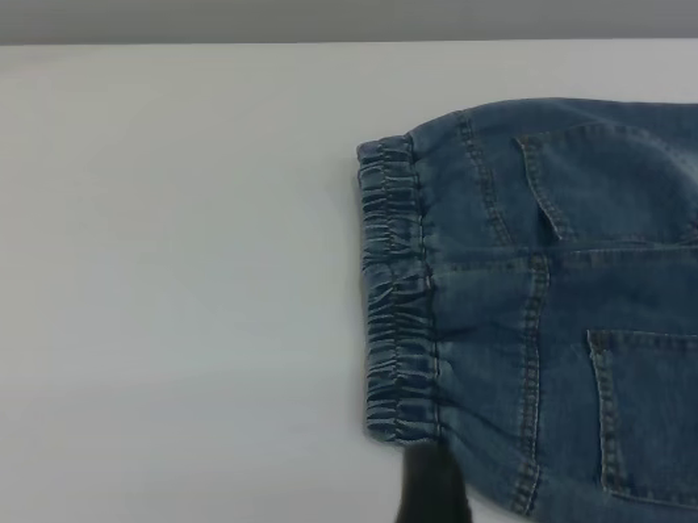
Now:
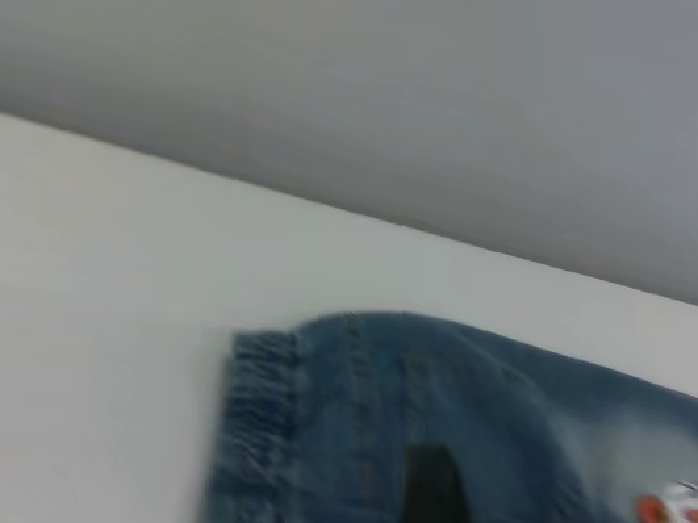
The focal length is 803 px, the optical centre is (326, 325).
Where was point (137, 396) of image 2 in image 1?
[289, 216]
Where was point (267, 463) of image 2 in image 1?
[408, 236]
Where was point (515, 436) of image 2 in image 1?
[639, 177]
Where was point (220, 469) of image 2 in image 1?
[369, 249]
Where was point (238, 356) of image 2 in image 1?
[364, 162]
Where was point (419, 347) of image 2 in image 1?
[529, 125]
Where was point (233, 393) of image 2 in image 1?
[367, 192]
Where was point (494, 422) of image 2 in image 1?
[615, 170]
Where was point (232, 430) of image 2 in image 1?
[372, 219]
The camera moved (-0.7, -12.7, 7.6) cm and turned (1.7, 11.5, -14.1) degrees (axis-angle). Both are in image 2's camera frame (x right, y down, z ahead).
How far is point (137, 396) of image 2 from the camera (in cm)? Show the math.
Match in image 1: (289, 216)
Lens distortion: small
Without the rotation = (289, 216) rotated by (-1.7, -11.5, 14.1) degrees = (152, 212)
Disparity in y = 212 - 396 = -184 px
Pixels from centre = 212 - 325 = -113 px
Depth = (focal length * move down - pixels from centre * move ahead) / disparity = (803 * (-12.7) - (-113) * 7.6) / (-184) = (-10198.1 - (-858.8)) / (-184) = -9339.3 / (-184) = 50.8 cm
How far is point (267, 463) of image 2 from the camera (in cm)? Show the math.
Match in image 1: (408, 236)
Lens distortion: small
Without the rotation = (408, 236) rotated by (-1.7, -11.5, 14.1) degrees = (264, 263)
Disparity in y = 263 - 463 = -200 px
Pixels from centre = 263 - 325 = -62 px
Depth = (focal length * move down - pixels from centre * move ahead) / disparity = (803 * (-12.7) - (-62) * 7.6) / (-200) = (-10198.1 - (-471.2)) / (-200) = -9726.9 / (-200) = 48.6 cm
